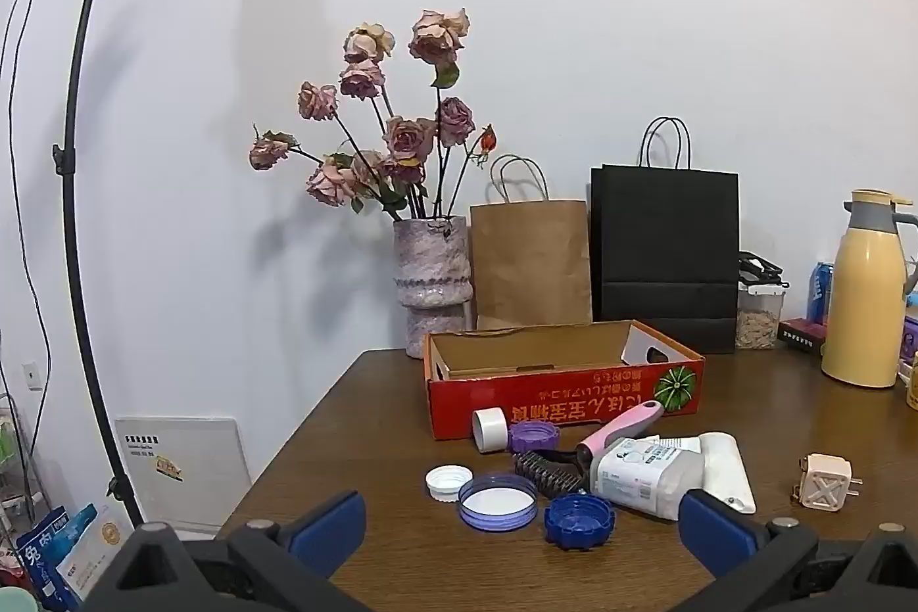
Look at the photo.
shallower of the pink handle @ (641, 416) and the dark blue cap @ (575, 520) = the dark blue cap
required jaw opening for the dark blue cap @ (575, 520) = 52 mm
